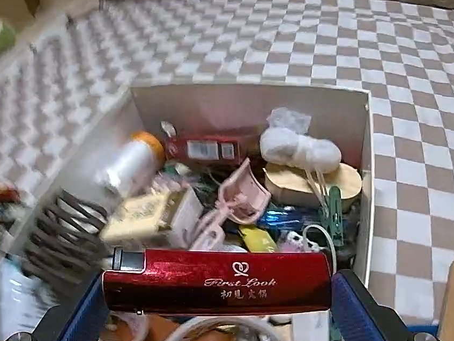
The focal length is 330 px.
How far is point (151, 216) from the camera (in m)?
0.255
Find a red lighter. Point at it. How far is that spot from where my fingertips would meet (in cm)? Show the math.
Where the fingertips would meet: pixel (225, 276), depth ≈ 12.9 cm
Red lighter: pixel (166, 282), depth ≈ 10.8 cm
Forward = object depth - fingertip depth = 10.8 - 12.9 = -2.1 cm
Right of the fingertips ≈ -2.0 cm
Down from the fingertips ≈ -0.4 cm
Straight-line distance = √(forward² + right² + down²) = √((-2.1)² + (-2.0)² + (-0.4)²) = 2.9 cm
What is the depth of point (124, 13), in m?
0.792
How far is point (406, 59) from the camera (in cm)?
48.1
